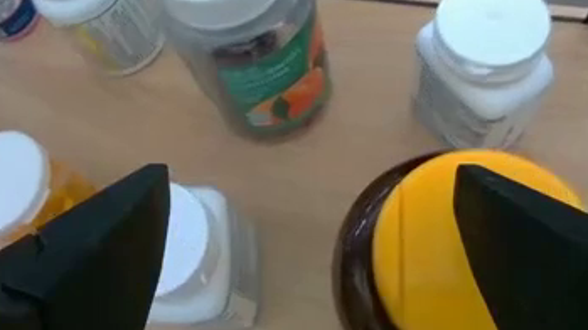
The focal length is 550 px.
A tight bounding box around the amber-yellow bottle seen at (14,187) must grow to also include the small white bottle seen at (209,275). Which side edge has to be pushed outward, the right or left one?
Right

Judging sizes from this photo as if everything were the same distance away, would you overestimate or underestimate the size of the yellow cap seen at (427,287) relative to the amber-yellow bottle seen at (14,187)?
Overestimate

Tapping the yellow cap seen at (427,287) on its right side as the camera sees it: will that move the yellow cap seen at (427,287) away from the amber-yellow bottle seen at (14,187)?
No

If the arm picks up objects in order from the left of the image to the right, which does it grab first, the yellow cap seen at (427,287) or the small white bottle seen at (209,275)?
The small white bottle

